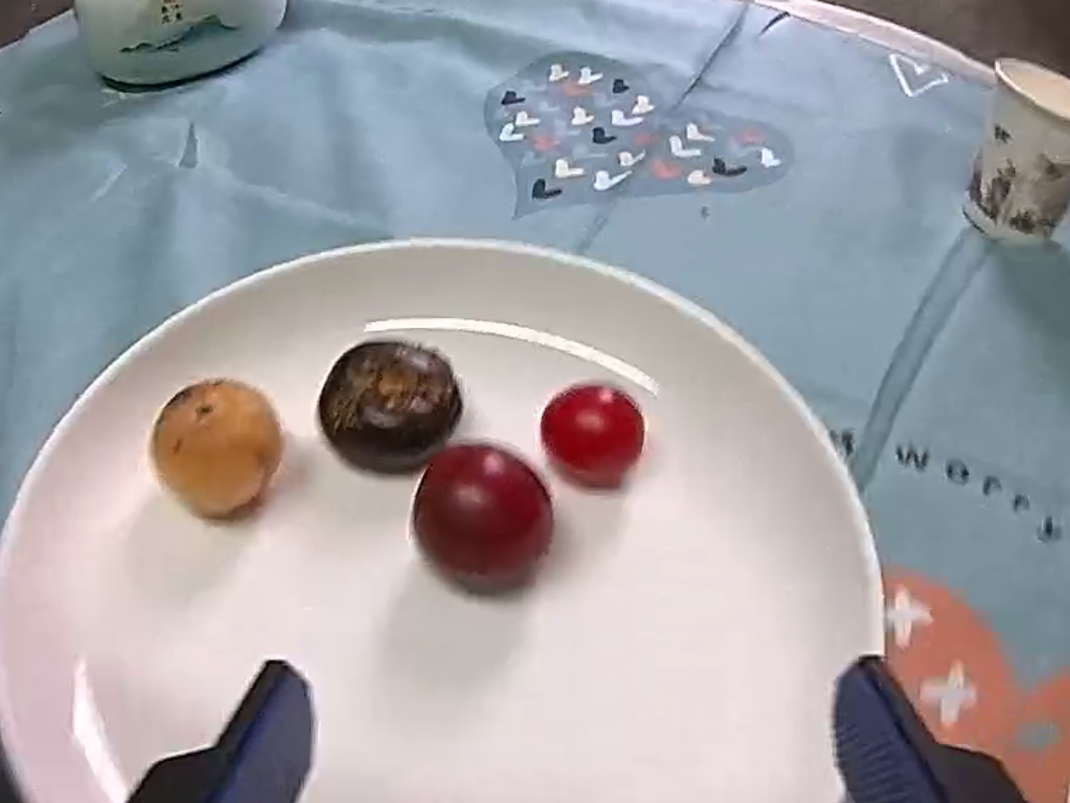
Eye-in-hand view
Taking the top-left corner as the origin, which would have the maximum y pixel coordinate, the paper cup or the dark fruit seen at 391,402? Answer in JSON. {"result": "the dark fruit"}
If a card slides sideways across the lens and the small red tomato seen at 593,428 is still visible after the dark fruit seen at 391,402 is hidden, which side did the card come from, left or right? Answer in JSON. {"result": "left"}
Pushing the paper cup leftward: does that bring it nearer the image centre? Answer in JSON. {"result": "yes"}
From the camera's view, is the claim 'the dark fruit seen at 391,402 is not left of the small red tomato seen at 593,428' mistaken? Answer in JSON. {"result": "yes"}
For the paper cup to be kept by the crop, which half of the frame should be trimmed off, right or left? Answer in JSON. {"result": "left"}
